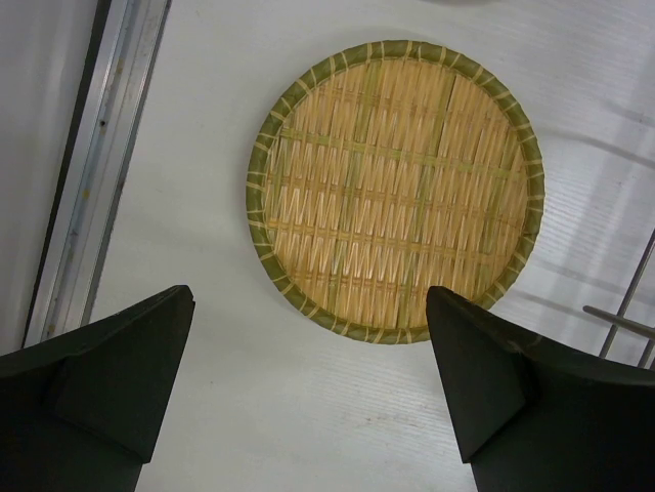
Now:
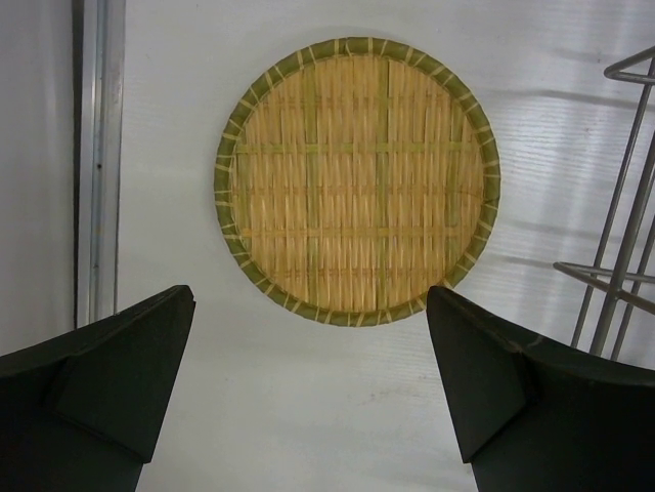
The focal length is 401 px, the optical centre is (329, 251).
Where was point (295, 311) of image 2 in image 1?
[311, 316]
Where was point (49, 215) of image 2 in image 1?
[30, 166]
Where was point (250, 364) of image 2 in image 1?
[242, 369]
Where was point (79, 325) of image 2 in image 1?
[38, 297]
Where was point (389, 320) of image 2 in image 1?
[409, 341]
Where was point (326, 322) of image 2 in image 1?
[343, 333]
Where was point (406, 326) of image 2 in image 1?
[421, 350]
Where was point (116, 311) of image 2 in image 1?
[97, 286]
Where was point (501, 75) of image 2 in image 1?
[552, 114]
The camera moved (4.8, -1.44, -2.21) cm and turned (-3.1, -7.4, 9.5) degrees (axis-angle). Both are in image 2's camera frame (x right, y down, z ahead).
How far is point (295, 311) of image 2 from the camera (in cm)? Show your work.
In image 1: (311, 316)
Lens distortion: small
Corrected for the turn = (311, 316) rotated by (3.1, 7.4, -9.5) degrees = (372, 292)
Shift in x = 372 - 295 = 77 px
Pixels from centre = 372 - 329 = 43 px
Depth = (focal length * move right - pixels from centre * move ahead) / shift = (401 * 4.8 - 43 * (-2.21)) / 77 = (1924.8 - (-95.03)) / 77 = 2019.83 / 77 = 26.2 cm
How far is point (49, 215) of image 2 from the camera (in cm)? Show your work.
In image 1: (30, 166)
Lens distortion: small
Corrected for the turn = (30, 166) rotated by (3.1, 7.4, -9.5) degrees = (91, 194)
Shift in x = 91 - 49 = 42 px
Pixels from centre = 91 - 329 = -238 px
Depth = (focal length * move right - pixels from centre * move ahead) / shift = (401 * 4.8 - (-238) * (-2.21)) / 42 = (1924.8 - 525.98) / 42 = 1398.82 / 42 = 33.3 cm
